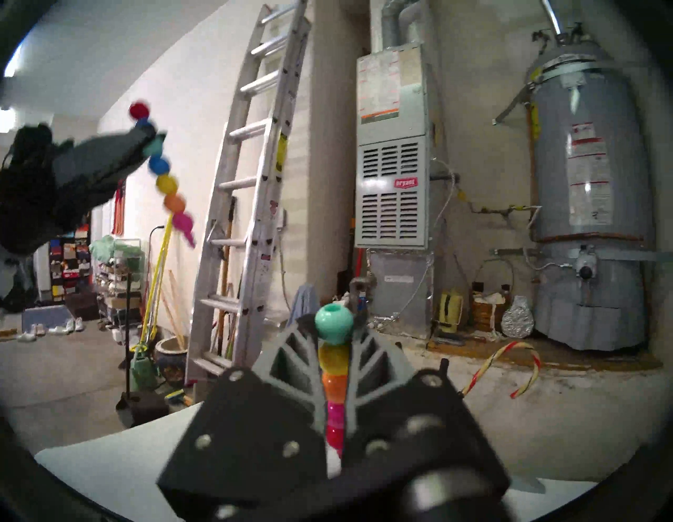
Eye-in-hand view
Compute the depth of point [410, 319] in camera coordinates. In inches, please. roughly 52.3 in
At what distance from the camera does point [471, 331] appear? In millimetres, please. roughly 1252 mm
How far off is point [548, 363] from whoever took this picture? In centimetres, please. roughly 88.4 cm
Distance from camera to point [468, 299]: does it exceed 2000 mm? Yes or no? no
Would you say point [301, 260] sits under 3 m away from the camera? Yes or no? yes
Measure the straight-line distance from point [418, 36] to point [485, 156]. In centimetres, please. roughly 87.0 cm
